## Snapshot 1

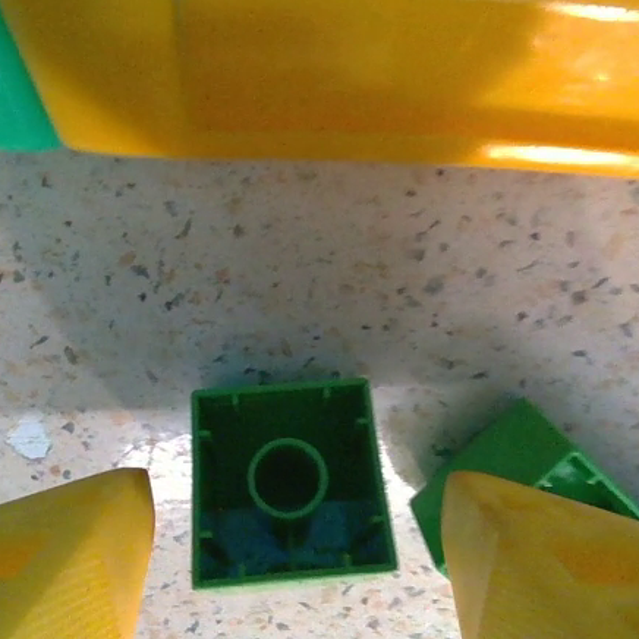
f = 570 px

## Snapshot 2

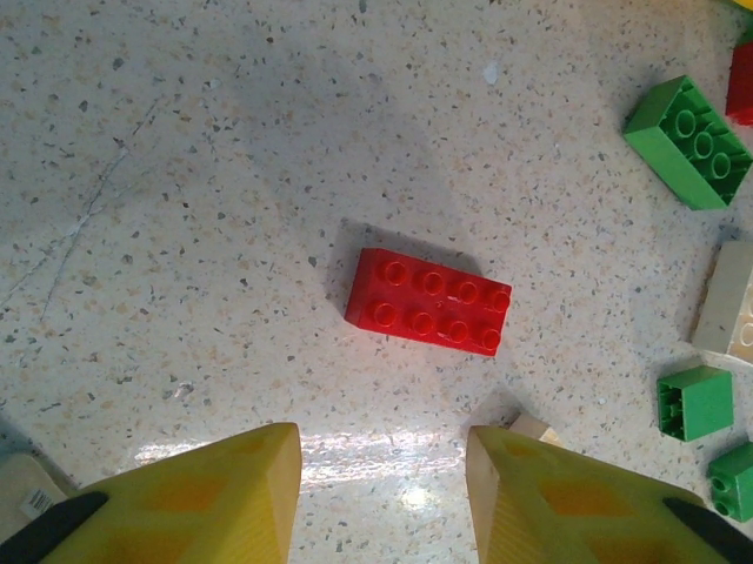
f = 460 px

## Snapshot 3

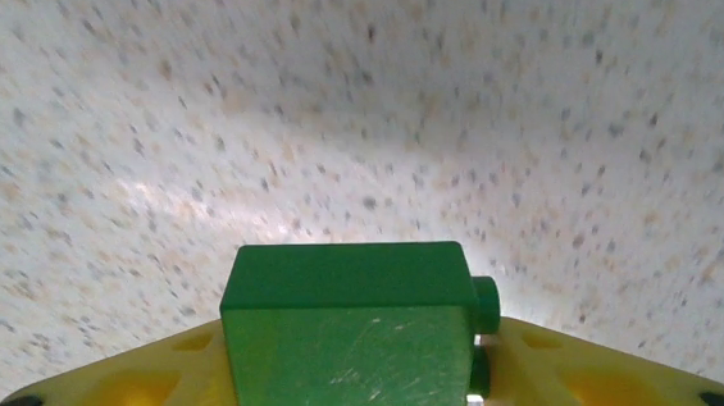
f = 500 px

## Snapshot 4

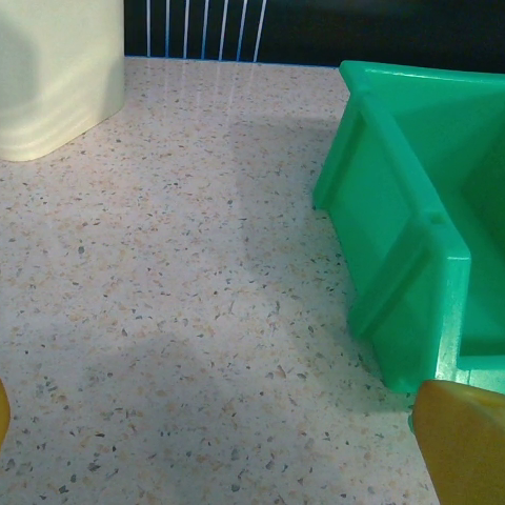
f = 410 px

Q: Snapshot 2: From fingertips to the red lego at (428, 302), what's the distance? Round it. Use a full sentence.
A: From the end effector fingertips to the red lego at (428, 302) it is 9 cm.
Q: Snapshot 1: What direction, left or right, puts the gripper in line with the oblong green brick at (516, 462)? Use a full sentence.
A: For alignment with the oblong green brick at (516, 462), the direction of travel is right.
